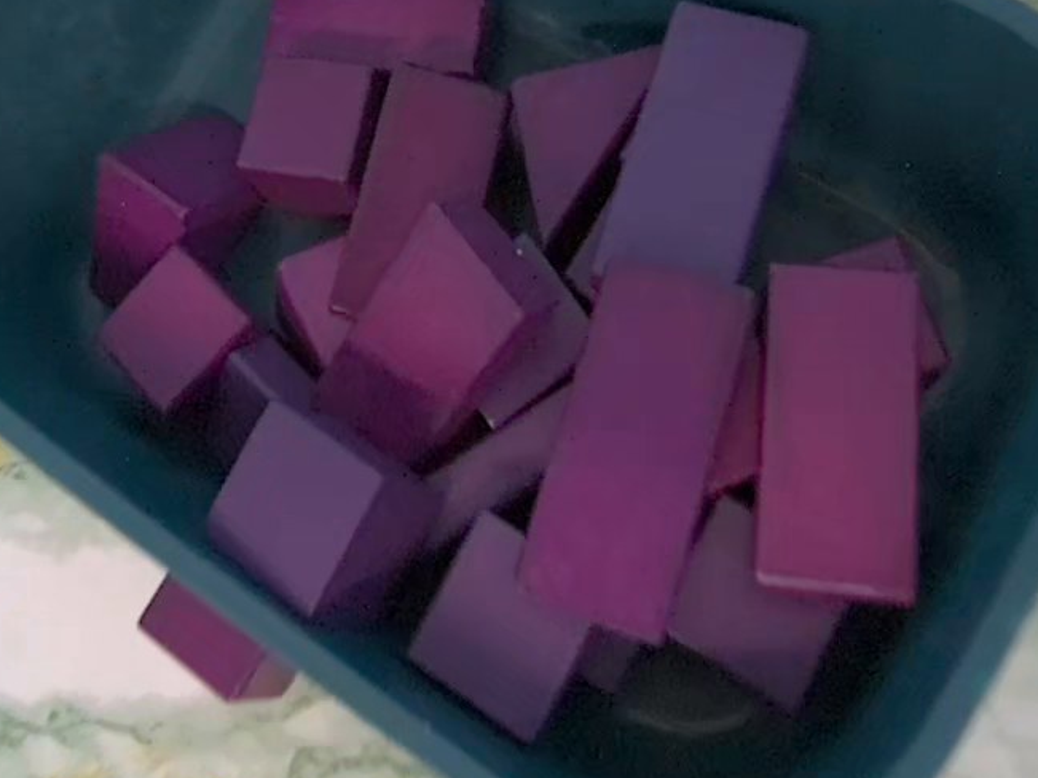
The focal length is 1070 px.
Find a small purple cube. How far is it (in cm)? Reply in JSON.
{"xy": [177, 327], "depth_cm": 25.1}
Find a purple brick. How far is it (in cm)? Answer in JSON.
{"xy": [613, 514], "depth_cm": 20.2}
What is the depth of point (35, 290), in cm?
27.5
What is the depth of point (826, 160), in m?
0.257
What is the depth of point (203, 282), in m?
0.253
